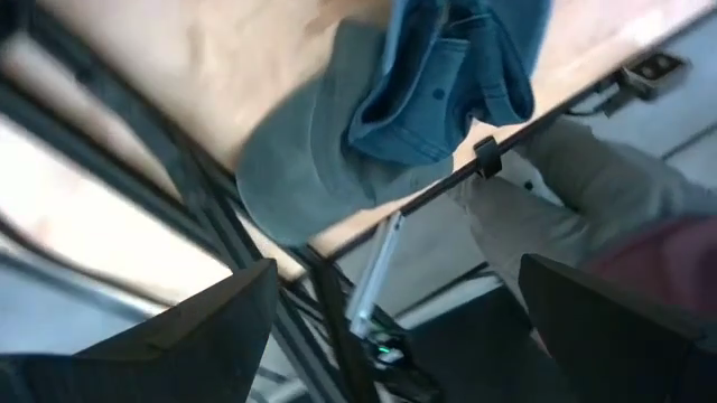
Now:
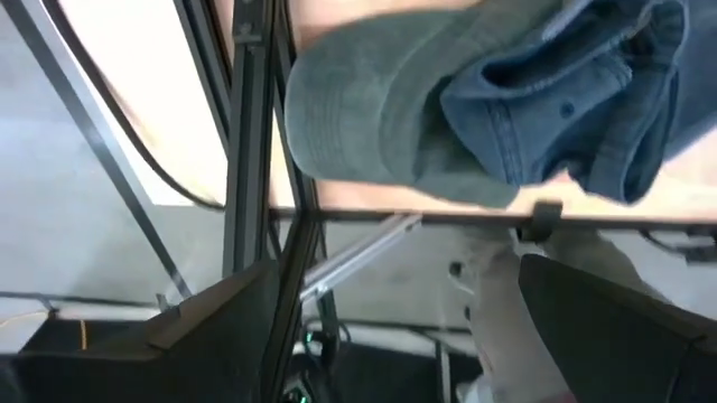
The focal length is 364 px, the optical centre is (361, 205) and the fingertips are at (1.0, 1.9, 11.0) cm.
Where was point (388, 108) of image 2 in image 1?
[320, 170]
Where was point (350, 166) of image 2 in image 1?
[323, 219]
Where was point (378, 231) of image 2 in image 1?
[377, 241]
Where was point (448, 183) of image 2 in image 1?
[399, 185]
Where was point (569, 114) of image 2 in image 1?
[442, 95]
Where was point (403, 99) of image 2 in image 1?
[326, 158]
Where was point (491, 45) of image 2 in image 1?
[357, 95]
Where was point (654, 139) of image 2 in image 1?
[512, 65]
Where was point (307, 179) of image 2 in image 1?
[302, 247]
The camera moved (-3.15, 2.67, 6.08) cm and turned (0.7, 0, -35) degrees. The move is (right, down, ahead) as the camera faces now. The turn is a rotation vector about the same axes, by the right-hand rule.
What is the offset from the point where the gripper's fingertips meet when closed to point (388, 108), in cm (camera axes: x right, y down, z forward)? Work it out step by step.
Same point in image 1: (320, 170)
Lens distortion: small
With the camera's turn undone = (320, 170) rotated by (-0.7, 0, 35) degrees = (346, 157)
Shift in y = 157 - 108 = 49 px
Pixels from centre = 157 - 205 = -48 px
Depth = (focal length * move down - pixels from centre * move ahead) / shift = (364 * 2.67 - (-48) * 6.08) / 49 = (971.88 - (-291.84)) / 49 = 1263.72 / 49 = 25.8 cm
Right of the camera = (x - centre x) * depth / focal length = (388 - 361) * 25.8 / 364 = 1.9 cm
Down from the camera = (y - centre y) * depth / focal length = (108 - 205) * 25.8 / 364 = -6.9 cm
From the fingertips = (right, down, depth) - fingertips = (1.9, -6.9, 25.8) - (1.0, 1.9, 11.0) = (0.9, -8.8, 14.8) cm
Between the fingers? no
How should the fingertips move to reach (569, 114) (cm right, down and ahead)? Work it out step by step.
Same point in image 1: (442, 95)
Lens distortion: small
With the camera's turn undone = (442, 95) rotated by (-0.7, 0, 35) degrees = (489, 166)
Shift in x = 489 - 569 = -80 px
Pixels from centre = 489 - 361 = 128 px
Depth = (focal length * move right - pixels from centre * move ahead) / shift = (364 * (-3.15) - 128 * 6.08) / (-80) = (-1146.6 - 778.24) / (-80) = -1924.84 / (-80) = 24.1 cm
Right of the camera ≈ 14.0 cm
Down from the camera ≈ -6.1 cm
From the fingertips = (right, down, depth) - fingertips = (14.0, -6.1, 24.1) - (1.0, 1.9, 11.0) = (13.0, -8.0, 13.1) cm
Between the fingers? no
